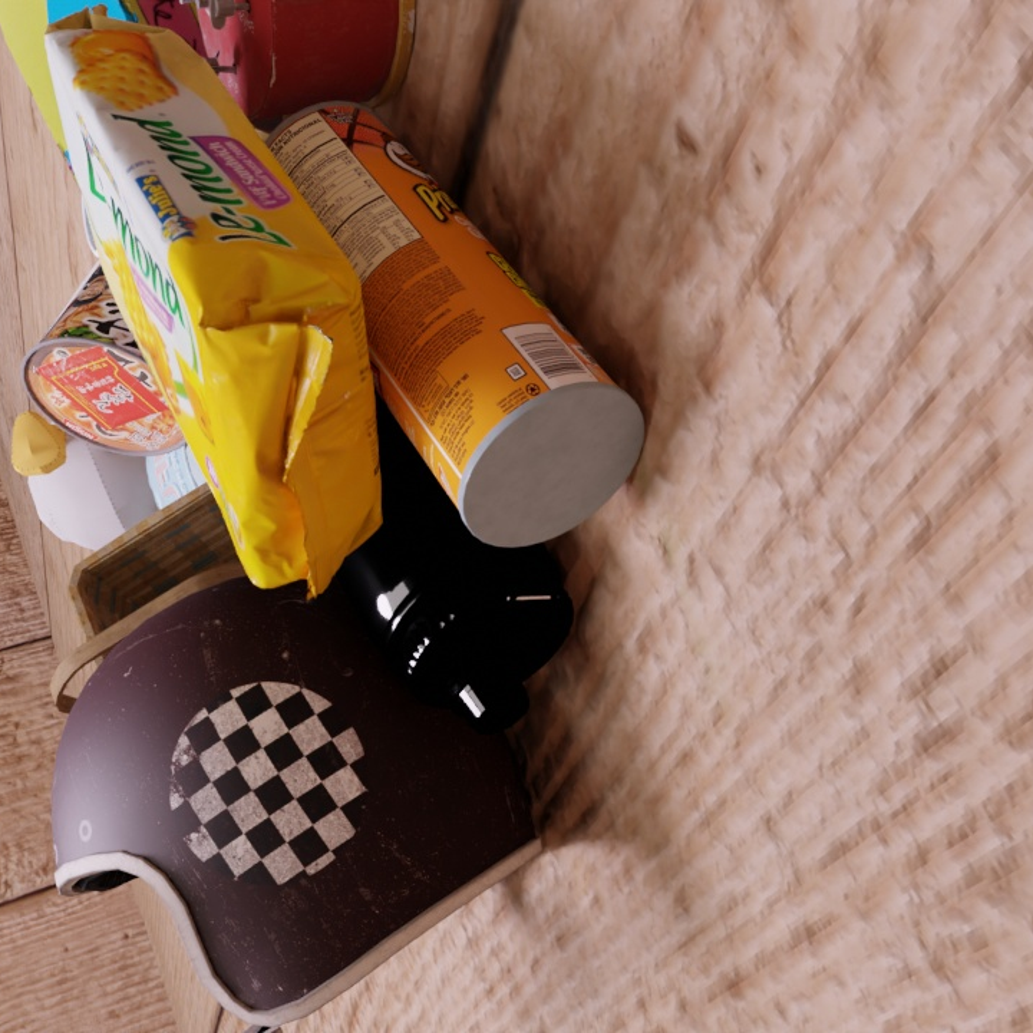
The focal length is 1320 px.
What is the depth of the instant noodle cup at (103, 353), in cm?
92.8
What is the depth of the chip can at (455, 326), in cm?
54.1
